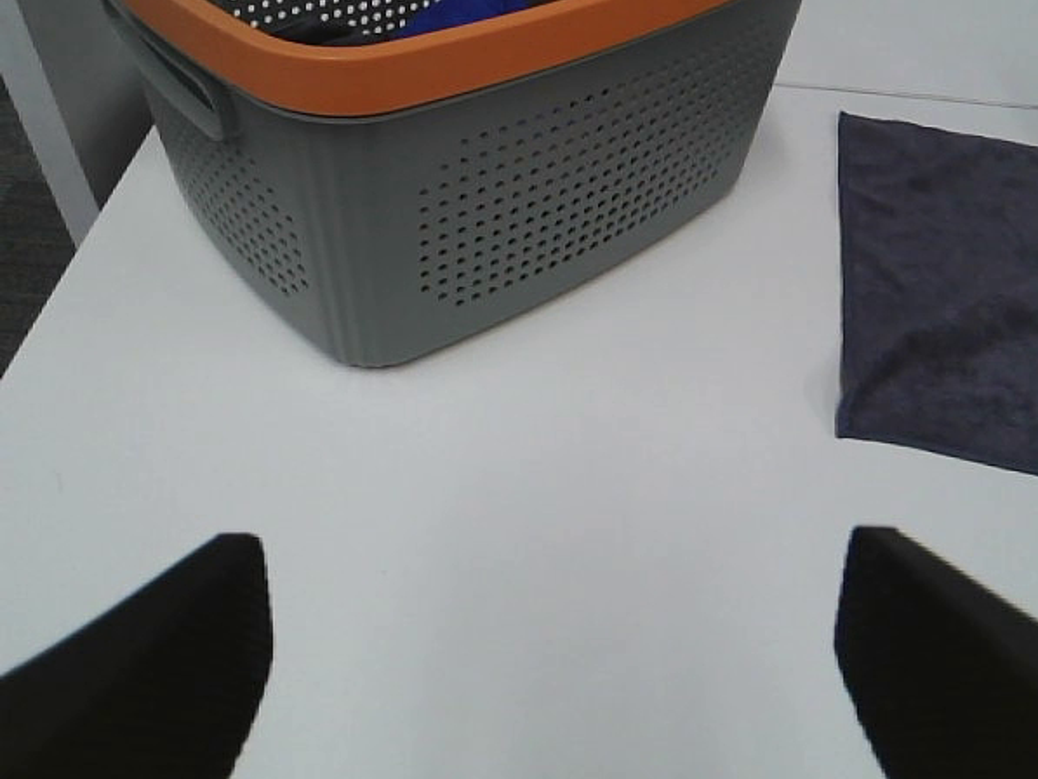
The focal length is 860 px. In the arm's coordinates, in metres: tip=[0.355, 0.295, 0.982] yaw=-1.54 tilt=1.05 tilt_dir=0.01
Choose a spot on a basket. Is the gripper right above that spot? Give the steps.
Basket: at (407, 190)
Where the gripper would land: below the image
Offset right in the image ≈ -0.054 m
Offset up in the image ≈ 0.246 m
Image right, in the arm's axes = (cos(yaw), sin(yaw)) = (cos(-1.54), sin(-1.54)) = (0.031, -1.000)
Image up, in the arm's axes = (-sin(yaw), cos(yaw)) = (1.000, 0.031)
Move = offset right × image right + offset up × image up = -0.054 × (0.031, -1.000) + 0.246 × (1.000, 0.031) = (0.244, 0.062) m
New position = tip + move = (0.355, 0.295) + (0.244, 0.062) = (0.599, 0.357) m
Length of the move = √(0.244² + 0.062²) = 0.252 m
Lined up (within 0.02 m)? 0.252 ≥ 0.02, so no
